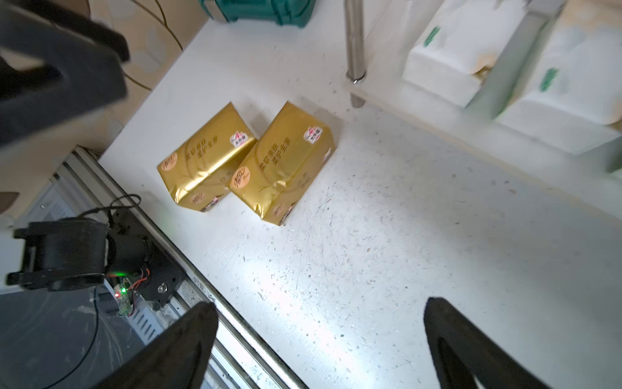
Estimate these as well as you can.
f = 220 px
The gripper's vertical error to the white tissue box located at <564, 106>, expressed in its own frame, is 6.2 centimetres up.
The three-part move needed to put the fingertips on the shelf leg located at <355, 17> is 4.1 centimetres right, 14.0 centimetres up and 22.7 centimetres forward.
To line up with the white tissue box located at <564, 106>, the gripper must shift right.
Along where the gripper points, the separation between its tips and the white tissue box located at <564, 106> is 16.5 centimetres.
